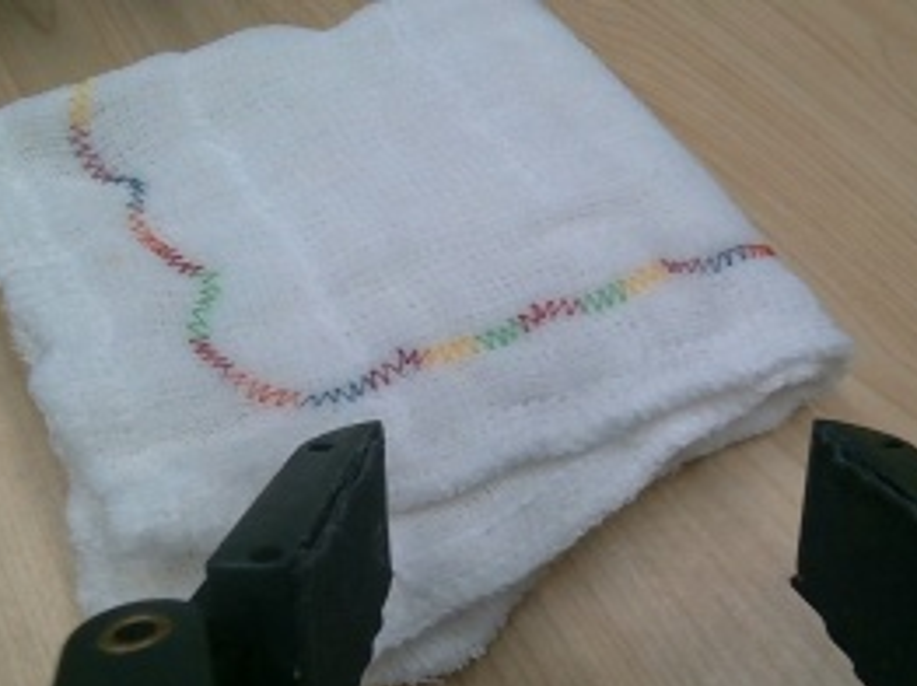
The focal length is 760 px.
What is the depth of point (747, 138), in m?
0.220
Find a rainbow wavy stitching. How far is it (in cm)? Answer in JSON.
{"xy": [411, 358], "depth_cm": 14.2}
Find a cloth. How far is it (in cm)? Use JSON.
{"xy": [369, 218], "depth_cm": 15.4}
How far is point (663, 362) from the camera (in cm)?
14.7
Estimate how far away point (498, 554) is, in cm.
13.4
